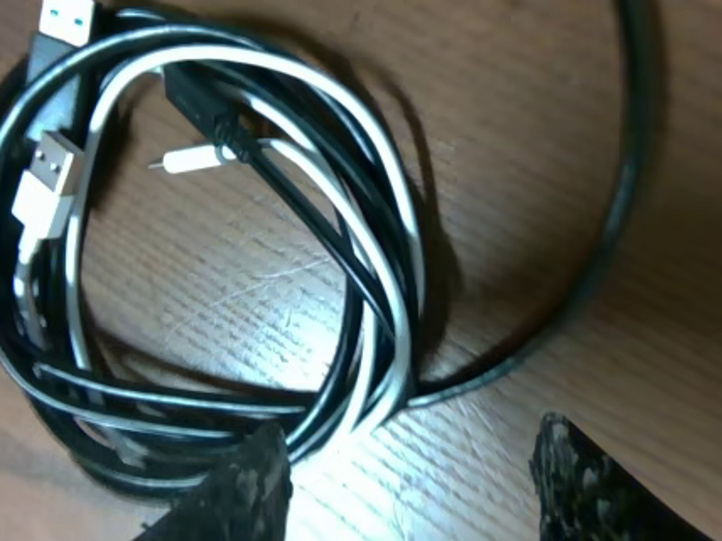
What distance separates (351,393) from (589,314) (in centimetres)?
6.1

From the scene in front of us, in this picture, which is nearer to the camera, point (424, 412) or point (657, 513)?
point (657, 513)

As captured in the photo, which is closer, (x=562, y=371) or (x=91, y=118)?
(x=562, y=371)

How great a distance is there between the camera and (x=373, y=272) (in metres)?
0.130

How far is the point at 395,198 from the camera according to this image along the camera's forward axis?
13.0 cm

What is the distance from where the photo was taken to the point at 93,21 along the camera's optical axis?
0.475ft

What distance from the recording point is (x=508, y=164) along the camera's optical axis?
129mm

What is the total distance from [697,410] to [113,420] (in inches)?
5.95

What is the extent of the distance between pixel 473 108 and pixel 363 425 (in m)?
0.083

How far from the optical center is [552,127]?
0.125 metres

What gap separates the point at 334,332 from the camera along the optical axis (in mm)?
145

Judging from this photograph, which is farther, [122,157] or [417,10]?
[122,157]

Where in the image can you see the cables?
(201,230)

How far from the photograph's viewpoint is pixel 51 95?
0.148m

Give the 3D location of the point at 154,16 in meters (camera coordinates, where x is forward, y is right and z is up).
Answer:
(0.147, -0.054, 0.067)

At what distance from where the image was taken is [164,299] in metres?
0.159

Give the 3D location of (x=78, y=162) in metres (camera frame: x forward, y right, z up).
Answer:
(0.149, -0.074, 0.028)

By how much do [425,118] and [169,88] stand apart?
2.51 inches
